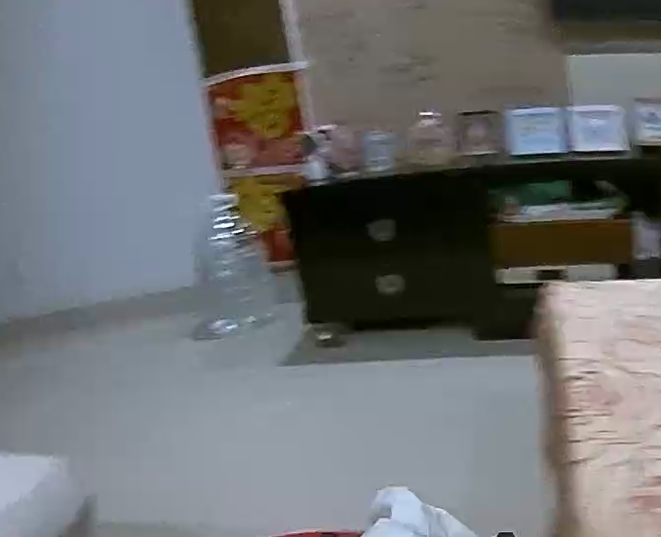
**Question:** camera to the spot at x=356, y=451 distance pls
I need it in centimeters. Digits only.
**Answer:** 112.7

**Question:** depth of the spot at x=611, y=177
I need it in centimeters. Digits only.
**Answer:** 139.3

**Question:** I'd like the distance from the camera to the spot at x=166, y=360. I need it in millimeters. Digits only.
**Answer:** 1804

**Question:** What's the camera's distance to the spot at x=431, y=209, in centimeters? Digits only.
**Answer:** 142.3

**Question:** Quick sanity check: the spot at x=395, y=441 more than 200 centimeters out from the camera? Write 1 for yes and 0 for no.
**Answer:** 0

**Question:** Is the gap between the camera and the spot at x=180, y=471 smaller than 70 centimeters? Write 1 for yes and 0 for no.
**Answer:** 0

